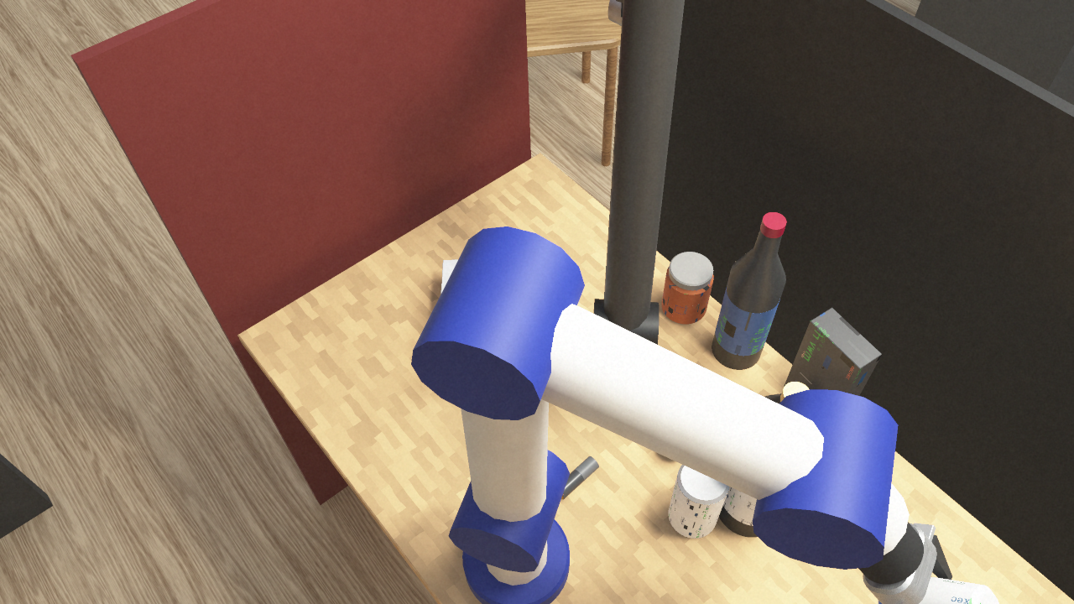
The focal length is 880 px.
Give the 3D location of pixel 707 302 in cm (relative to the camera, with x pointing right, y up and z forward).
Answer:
(26.7, -0.1, 137.1)

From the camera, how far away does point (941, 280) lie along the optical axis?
1.44 meters

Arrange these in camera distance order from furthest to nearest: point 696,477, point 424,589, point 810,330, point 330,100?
1. point 424,589
2. point 330,100
3. point 810,330
4. point 696,477

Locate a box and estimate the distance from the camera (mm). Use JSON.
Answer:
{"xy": [833, 356], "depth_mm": 1174}

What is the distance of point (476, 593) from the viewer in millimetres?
1122

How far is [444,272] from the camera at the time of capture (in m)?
1.40

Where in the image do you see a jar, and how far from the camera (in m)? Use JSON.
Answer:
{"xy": [687, 288], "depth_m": 1.316}

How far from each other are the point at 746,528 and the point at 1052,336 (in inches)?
22.86

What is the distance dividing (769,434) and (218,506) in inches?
64.47

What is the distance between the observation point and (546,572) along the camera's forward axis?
1.13 m

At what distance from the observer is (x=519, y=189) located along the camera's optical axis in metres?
1.57

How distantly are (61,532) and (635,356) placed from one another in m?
1.80

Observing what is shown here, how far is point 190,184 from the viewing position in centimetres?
120.7

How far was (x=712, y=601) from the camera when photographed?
3.732ft

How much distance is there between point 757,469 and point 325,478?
4.666 ft

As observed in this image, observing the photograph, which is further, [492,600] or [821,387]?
[821,387]

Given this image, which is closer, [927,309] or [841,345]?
[841,345]

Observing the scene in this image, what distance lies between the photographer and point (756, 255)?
1.17 meters

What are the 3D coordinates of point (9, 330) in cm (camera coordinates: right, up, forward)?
(-139.7, -7.4, 232.3)
